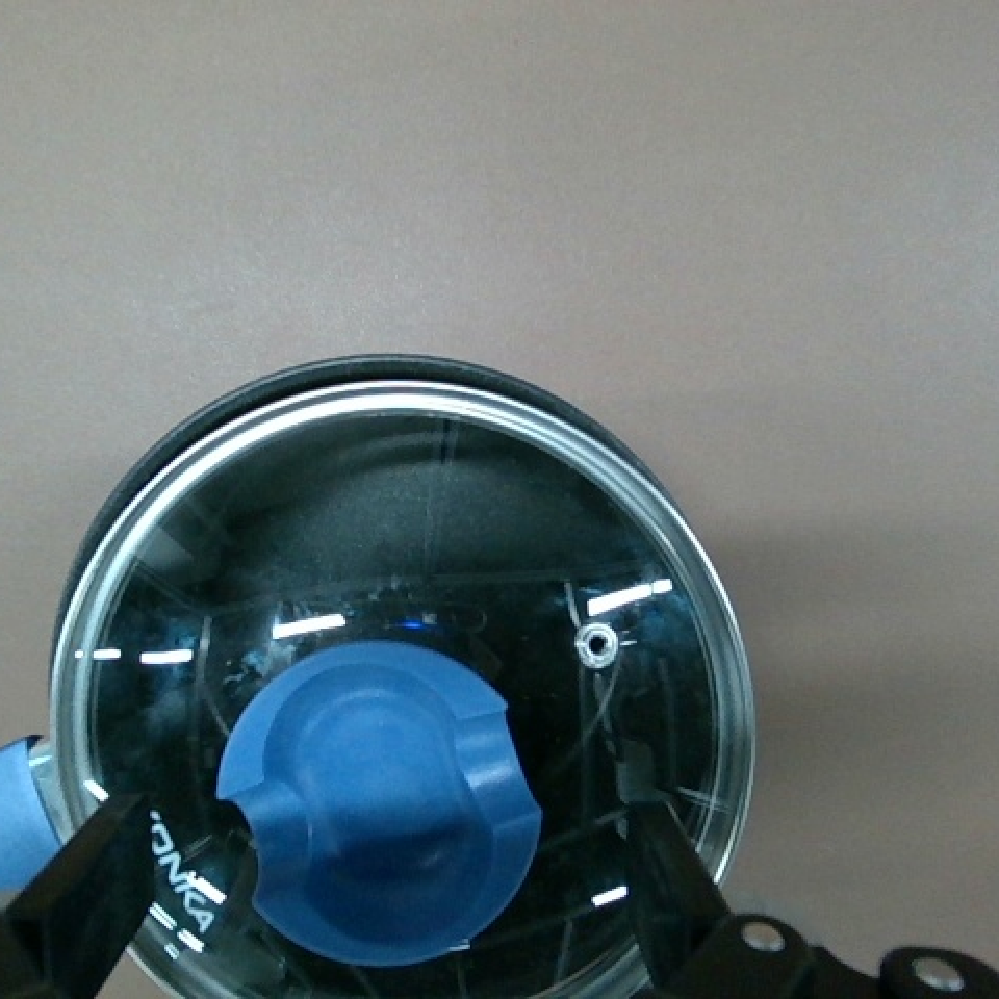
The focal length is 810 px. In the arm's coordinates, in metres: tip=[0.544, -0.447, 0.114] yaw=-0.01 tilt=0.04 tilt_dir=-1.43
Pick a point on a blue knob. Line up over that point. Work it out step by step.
Blue knob: pixel (369, 769)
Where the gripper would land: (392, 813)
Offset right in the picture ≈ -0.004 m
Offset up in the picture ≈ 0.012 m
Picture right, in the arm's axes = (cos(yaw), sin(yaw)) = (cos(-0.01), sin(-0.01)) = (1.000, -0.010)
Picture up, in the arm's axes = (-sin(yaw), cos(yaw)) = (0.010, 1.000)
Move = offset right × picture right + offset up × picture up = -0.004 × (1.000, -0.010) + 0.012 × (0.010, 1.000) = (-0.004, 0.012) m
New position = tip + move = (0.544, -0.447) + (-0.004, 0.012) = (0.540, -0.435) m
Distance to move = √((-0.004)² + 0.012²) = 0.013 m
Lined up to begin with (within 0.02 m)? 0.013 < 0.02, so yes
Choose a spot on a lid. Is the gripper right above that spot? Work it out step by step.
Lid: pixel (379, 556)
Where the gripper would land: (392, 813)
Offset right in the picture ≈ -0.004 m
Offset up in the picture ≈ 0.045 m
Picture right, in the arm's axes = (cos(yaw), sin(yaw)) = (cos(-0.01), sin(-0.01)) = (1.000, -0.010)
Picture up, in the arm's axes = (-sin(yaw), cos(yaw)) = (0.010, 1.000)
Move = offset right × picture right + offset up × picture up = -0.004 × (1.000, -0.010) + 0.045 × (0.010, 1.000) = (-0.004, 0.045) m
New position = tip + move = (0.544, -0.447) + (-0.004, 0.045) = (0.540, -0.402) m
Distance to move = √((-0.004)² + 0.045²) = 0.045 m
Lined up (within 0.02 m)? 0.045 ≥ 0.02, so no
